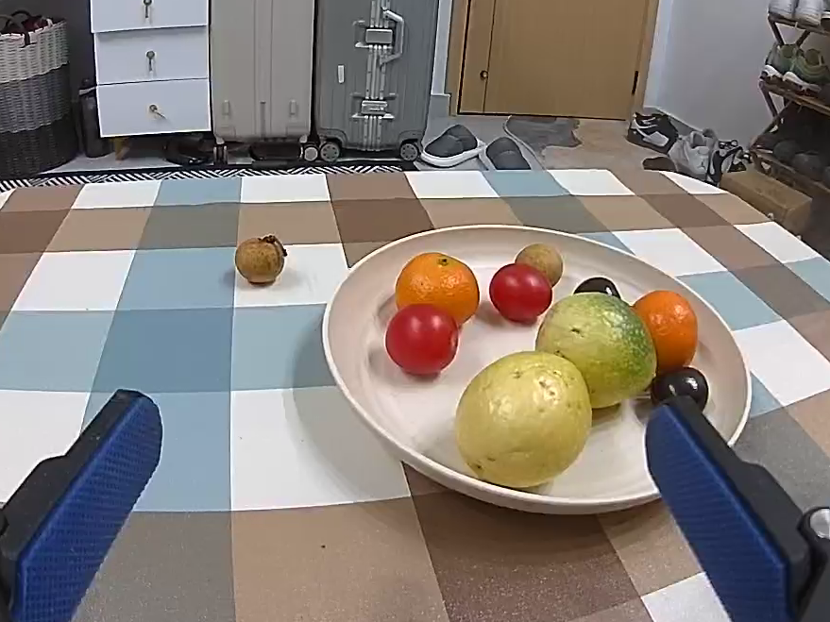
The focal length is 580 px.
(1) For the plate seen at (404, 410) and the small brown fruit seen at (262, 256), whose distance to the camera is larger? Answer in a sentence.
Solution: Looking at the plate seen at (404, 410) and the small brown fruit seen at (262, 256), the one further back is the small brown fruit.
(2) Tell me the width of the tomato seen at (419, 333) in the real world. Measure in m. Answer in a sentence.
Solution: The tomato seen at (419, 333) has a width of 0.031 metres.
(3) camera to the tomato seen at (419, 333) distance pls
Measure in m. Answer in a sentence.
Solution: The tomato seen at (419, 333) is at a depth of 0.243 metres.
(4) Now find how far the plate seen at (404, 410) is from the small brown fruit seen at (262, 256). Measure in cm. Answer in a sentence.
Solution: The distance separating the small brown fruit seen at (262, 256) and the plate seen at (404, 410) is roughly 12.1 centimetres.
